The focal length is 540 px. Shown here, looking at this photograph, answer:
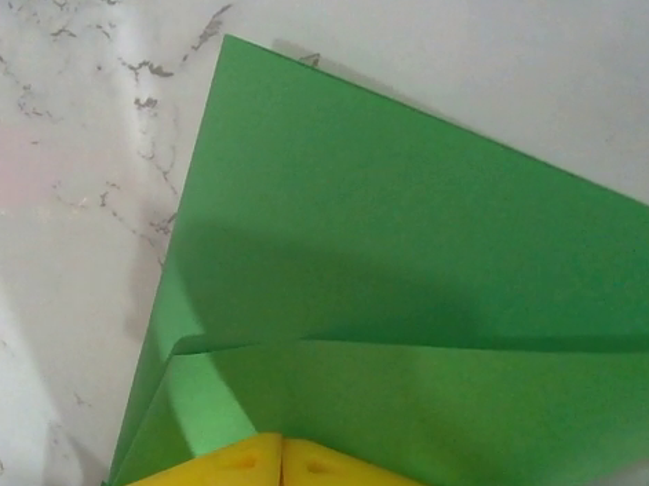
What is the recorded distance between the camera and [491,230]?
70mm

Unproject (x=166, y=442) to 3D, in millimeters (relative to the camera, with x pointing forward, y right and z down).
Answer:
(107, -32, 41)

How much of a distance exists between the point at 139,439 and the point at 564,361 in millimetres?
87

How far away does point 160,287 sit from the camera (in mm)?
107

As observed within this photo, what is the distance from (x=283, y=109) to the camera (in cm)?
8.5

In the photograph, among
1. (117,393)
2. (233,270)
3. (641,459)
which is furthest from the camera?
(117,393)

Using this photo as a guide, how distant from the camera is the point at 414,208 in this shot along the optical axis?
0.246ft

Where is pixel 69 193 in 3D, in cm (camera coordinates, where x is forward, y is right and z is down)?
(12.4, -6.0, -1.2)

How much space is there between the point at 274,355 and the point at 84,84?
0.075 meters

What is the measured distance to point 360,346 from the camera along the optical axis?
81mm

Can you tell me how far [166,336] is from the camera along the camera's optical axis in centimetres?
10.6

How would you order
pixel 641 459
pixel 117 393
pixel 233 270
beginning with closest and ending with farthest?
pixel 641 459 → pixel 233 270 → pixel 117 393

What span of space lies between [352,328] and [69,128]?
8.4 centimetres

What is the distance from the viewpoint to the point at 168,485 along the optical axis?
0.070 m

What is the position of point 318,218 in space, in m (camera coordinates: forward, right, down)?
(0.083, -0.001, -0.004)

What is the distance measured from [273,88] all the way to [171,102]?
0.087ft

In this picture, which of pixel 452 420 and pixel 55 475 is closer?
pixel 452 420

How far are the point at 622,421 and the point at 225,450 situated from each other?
0.053 metres

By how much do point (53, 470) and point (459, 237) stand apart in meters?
0.129

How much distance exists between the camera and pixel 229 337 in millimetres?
96

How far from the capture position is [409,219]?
7.5cm

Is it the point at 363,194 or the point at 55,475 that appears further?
the point at 55,475

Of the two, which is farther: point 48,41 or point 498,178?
point 48,41
